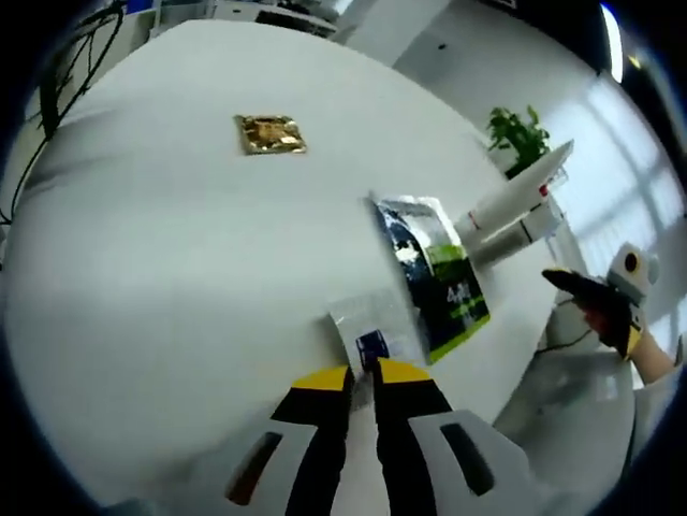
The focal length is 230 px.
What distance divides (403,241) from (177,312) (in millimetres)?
179

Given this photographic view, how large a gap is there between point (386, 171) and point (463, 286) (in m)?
0.153

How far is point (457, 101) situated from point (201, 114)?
10.028 feet

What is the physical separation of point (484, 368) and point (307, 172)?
10.17 inches

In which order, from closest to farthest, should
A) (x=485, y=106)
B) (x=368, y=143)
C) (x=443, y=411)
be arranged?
(x=443, y=411) < (x=368, y=143) < (x=485, y=106)

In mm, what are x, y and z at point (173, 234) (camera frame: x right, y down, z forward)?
(-107, -13, 109)

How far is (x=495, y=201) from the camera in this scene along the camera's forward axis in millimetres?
207

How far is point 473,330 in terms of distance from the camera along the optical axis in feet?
0.648

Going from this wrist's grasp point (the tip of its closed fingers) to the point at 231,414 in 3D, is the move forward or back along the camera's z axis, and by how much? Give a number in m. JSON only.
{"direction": "back", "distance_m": 0.040}

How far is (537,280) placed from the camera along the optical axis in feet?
1.345

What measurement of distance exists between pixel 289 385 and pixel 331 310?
0.174ft

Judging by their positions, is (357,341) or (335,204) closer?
(357,341)

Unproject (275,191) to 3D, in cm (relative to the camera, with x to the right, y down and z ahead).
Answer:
(-5.5, -4.9, 16.0)

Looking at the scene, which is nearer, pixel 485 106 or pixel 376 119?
pixel 376 119

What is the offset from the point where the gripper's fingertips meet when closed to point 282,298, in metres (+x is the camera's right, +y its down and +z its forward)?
(-0.036, -0.026, 0.004)

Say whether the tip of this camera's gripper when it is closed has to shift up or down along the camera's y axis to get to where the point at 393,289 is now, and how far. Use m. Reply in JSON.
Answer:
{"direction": "up", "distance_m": 0.025}

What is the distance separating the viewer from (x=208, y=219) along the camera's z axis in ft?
0.410

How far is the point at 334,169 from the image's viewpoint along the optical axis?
8.02 inches

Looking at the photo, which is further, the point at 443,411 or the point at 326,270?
the point at 326,270

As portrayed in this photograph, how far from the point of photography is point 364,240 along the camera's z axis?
0.180 metres

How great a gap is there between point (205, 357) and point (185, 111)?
22.4 cm

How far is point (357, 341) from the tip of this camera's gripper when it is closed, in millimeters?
13

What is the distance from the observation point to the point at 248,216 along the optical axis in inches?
5.52

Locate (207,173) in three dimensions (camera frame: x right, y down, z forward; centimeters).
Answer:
(-10.4, -6.2, 13.8)

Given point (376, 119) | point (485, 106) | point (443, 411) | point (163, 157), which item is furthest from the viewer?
point (485, 106)

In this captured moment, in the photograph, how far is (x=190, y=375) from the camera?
0.083 m

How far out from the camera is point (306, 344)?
12.3 centimetres
